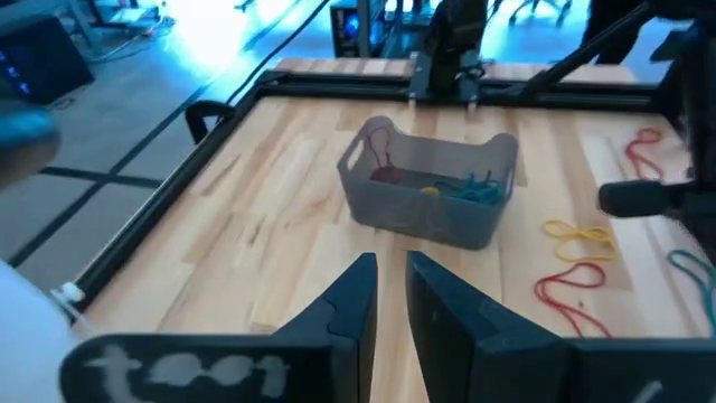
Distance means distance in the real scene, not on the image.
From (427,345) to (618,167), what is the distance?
1.857 feet

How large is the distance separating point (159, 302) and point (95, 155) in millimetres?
2381

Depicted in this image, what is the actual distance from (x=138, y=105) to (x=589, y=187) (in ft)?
10.07

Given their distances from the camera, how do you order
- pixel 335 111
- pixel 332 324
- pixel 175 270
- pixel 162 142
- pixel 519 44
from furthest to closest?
1. pixel 519 44
2. pixel 162 142
3. pixel 335 111
4. pixel 175 270
5. pixel 332 324

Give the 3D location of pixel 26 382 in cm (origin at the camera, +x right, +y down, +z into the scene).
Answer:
(-22.1, 11.7, 23.8)

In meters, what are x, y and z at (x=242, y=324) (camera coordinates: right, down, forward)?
(-0.123, 0.124, 0.377)

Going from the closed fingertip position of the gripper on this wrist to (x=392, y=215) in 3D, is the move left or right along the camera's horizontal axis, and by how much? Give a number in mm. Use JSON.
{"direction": "right", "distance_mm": 27}

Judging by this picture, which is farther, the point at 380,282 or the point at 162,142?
the point at 162,142

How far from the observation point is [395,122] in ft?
2.10

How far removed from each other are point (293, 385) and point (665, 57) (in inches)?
16.80

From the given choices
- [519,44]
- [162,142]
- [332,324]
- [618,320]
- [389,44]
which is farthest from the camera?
[519,44]

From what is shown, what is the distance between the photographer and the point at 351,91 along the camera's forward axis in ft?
2.32

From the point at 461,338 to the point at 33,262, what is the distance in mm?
2201

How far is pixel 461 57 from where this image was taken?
2.073ft

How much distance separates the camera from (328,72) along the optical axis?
0.80 m

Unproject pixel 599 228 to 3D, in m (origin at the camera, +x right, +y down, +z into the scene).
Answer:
(0.290, 0.029, 0.436)

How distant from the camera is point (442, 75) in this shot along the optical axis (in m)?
0.65

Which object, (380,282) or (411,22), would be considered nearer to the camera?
(380,282)

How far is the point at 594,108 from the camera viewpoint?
24.42 inches

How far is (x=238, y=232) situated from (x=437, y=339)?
434mm

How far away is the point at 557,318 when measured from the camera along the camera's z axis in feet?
1.17

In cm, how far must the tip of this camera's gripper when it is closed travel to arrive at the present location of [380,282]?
30.1

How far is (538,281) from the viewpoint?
389 millimetres

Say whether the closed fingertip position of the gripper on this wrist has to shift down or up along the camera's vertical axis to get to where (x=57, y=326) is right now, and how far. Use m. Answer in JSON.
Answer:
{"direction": "down", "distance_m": 0.070}

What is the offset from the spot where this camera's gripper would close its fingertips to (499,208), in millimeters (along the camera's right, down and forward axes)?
(132, -15, 260)

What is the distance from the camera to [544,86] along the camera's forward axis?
0.62 metres

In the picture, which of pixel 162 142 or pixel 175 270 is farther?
pixel 162 142
